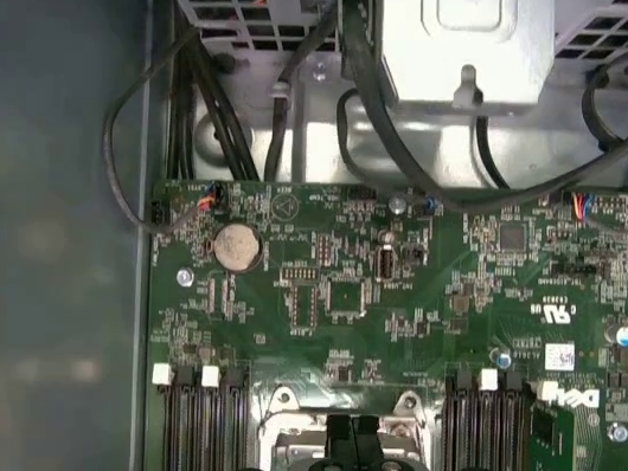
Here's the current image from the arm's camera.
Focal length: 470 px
- further back: the spot at (14, 324) or the spot at (217, 423): spot at (217, 423)
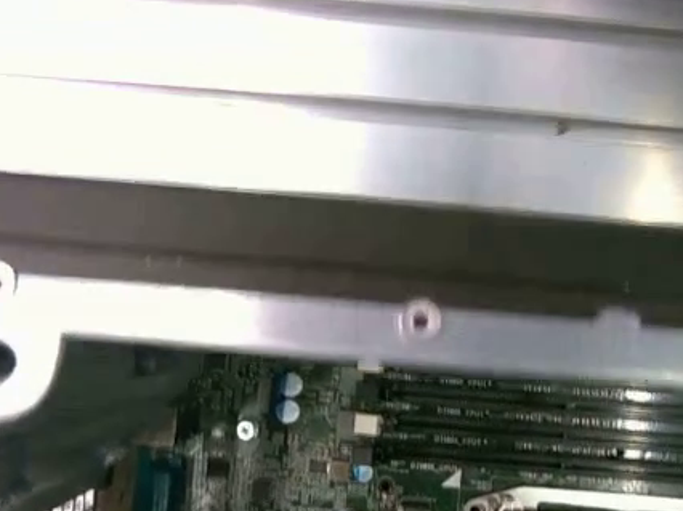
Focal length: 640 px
- further back: the spot at (616, 498) or the spot at (367, 45): spot at (367, 45)
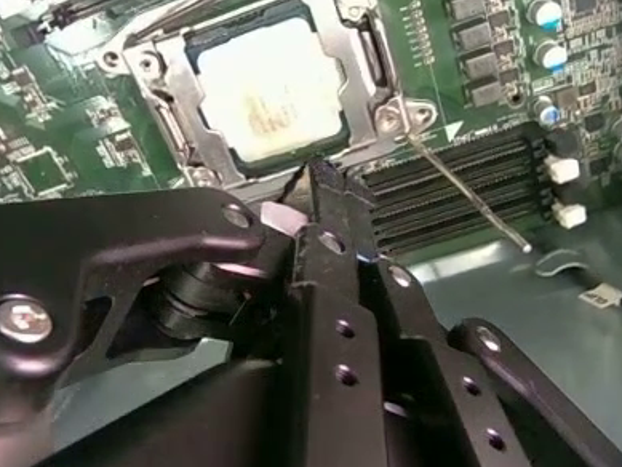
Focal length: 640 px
- further back: the spot at (192, 227) or the spot at (138, 186): spot at (138, 186)
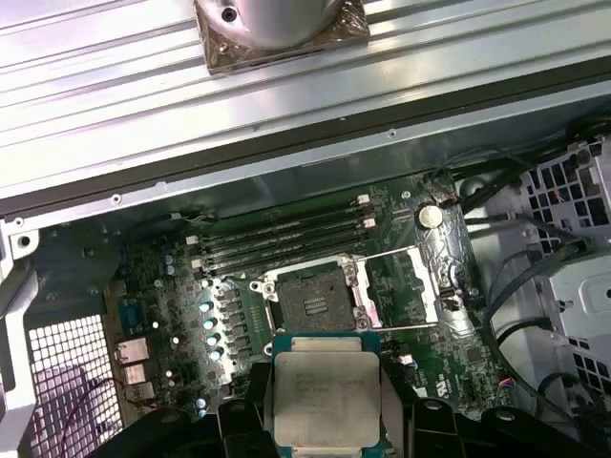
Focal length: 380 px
- further back: the spot at (406, 175) or the spot at (591, 215): spot at (406, 175)
